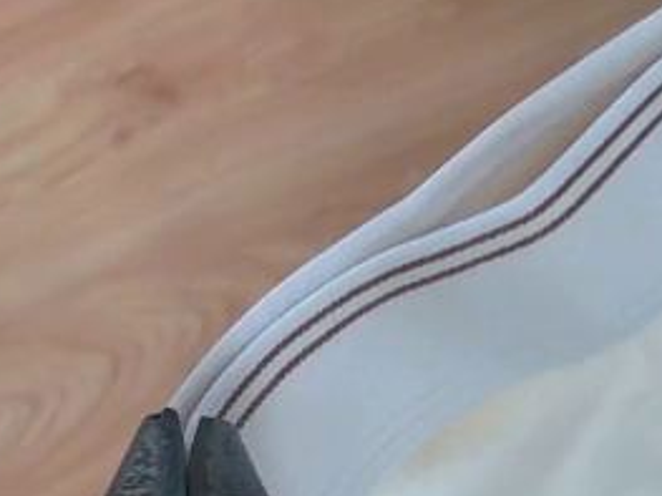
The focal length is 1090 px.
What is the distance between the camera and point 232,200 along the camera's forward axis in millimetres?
371

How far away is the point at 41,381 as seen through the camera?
1.219 feet

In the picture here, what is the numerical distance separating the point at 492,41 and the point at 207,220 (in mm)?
110

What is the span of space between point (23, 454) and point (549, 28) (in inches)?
8.90

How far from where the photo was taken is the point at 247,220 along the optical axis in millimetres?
370

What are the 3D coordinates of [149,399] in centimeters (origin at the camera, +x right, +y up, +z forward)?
(-6.2, -5.1, 36.4)

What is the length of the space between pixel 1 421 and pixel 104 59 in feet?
0.441

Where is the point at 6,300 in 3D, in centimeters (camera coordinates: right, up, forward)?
(-11.6, -1.9, 37.9)

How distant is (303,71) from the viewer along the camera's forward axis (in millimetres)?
375

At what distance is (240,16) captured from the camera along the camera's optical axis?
38.2 cm

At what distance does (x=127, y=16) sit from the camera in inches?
15.34

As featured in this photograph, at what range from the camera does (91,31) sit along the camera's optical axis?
39.1cm

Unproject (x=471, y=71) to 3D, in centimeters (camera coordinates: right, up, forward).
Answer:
(4.4, 5.7, 36.6)

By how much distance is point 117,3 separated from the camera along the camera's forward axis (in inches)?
15.40

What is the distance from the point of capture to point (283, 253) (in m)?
0.365
